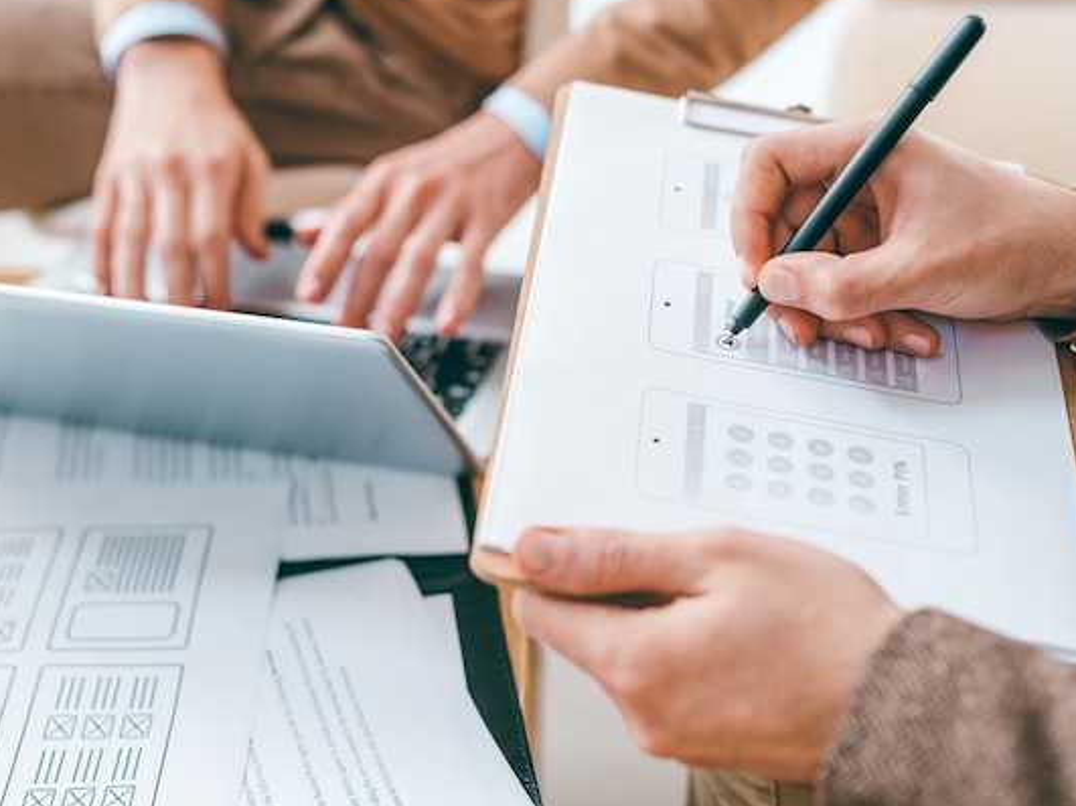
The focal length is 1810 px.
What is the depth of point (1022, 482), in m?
0.630
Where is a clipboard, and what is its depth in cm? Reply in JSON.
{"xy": [750, 122], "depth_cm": 74.7}
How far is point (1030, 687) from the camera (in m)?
0.563
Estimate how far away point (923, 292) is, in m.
0.649
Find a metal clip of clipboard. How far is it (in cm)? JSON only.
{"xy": [738, 116], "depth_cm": 75.0}
